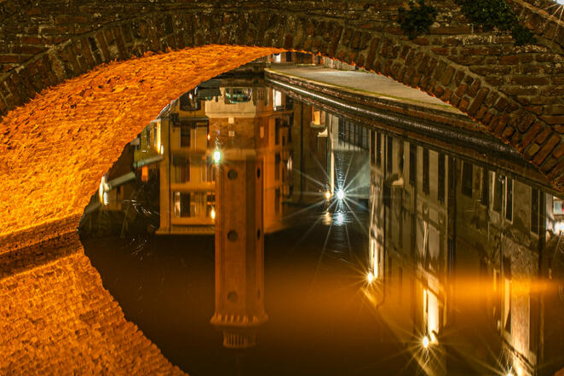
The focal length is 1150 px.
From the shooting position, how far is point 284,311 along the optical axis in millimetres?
10608

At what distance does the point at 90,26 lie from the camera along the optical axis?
10.1 metres

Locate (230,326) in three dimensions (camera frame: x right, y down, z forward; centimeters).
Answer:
(-46, 123, 1027)

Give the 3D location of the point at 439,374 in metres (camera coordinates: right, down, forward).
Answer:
(1.14, 1.35, 8.40)

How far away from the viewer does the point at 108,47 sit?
10.1 meters

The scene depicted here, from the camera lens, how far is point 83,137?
43.1 feet

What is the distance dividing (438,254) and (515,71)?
4.88 meters

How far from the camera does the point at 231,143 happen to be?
86.0ft

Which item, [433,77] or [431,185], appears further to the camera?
[431,185]

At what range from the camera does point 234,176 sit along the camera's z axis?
20.4 metres

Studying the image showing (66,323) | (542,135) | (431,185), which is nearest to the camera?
(542,135)

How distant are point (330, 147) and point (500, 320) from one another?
1590 cm

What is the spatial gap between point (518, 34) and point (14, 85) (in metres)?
4.38

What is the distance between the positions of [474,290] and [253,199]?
7.23 metres

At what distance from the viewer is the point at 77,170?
1411cm

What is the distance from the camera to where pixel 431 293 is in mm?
11275

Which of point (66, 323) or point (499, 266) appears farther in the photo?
point (499, 266)

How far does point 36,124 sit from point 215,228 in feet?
14.6

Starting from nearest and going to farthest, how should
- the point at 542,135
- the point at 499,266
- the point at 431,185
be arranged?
the point at 542,135, the point at 499,266, the point at 431,185

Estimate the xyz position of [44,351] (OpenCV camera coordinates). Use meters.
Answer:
(-1.93, 1.33, 9.48)

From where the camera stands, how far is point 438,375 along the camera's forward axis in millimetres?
8373

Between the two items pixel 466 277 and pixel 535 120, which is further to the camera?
pixel 466 277

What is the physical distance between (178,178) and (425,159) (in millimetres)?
4413
